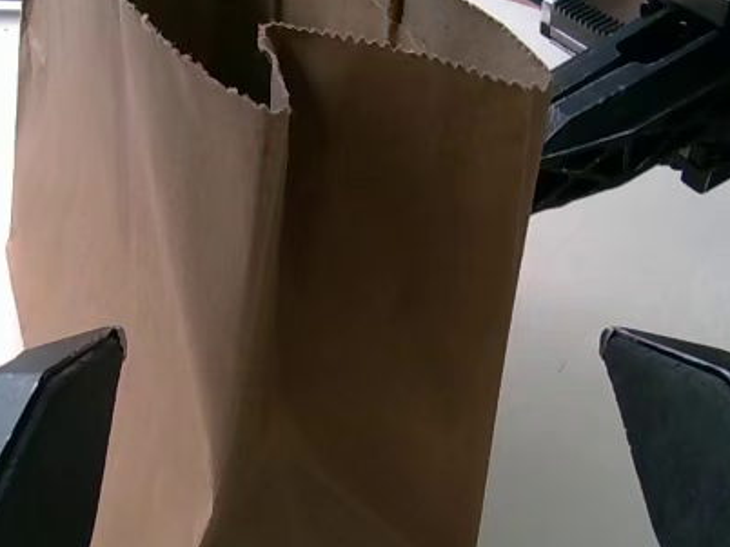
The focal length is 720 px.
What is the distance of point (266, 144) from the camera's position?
87 millimetres

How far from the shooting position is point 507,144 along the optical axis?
0.112 m

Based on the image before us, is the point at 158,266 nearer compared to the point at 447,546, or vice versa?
the point at 158,266

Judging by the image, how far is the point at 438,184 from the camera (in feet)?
0.377

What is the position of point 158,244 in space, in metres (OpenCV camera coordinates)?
(-0.033, -0.005, 0.112)

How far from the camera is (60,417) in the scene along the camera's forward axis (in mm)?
74

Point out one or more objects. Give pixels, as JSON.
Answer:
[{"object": "bag", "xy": [275, 335]}]

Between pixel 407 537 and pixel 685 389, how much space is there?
0.088m

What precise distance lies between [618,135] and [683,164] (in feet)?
0.147

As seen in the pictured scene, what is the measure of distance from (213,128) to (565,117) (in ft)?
0.308

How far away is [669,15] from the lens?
18.0cm

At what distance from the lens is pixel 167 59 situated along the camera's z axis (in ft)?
0.303

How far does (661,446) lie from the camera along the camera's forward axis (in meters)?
0.091

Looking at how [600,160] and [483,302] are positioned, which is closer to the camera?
[483,302]

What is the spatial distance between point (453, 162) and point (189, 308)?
4.6 cm

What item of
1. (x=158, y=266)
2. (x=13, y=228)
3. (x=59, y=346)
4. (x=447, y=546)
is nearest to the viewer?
(x=59, y=346)

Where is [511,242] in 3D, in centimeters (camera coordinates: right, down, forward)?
(2.4, -0.5, 12.2)

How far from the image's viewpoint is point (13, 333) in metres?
0.227
